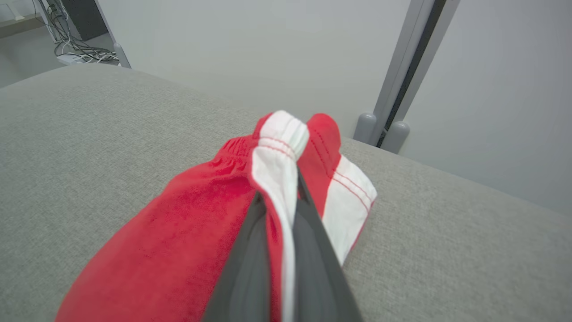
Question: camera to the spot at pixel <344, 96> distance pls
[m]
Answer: 0.50 m

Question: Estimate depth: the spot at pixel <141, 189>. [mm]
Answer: 182 mm

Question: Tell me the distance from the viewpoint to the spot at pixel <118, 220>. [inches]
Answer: 6 in

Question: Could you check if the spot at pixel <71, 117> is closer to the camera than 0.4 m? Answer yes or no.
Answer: yes

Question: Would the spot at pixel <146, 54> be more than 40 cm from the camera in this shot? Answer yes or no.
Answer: yes

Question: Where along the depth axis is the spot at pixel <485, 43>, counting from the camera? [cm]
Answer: 32 cm

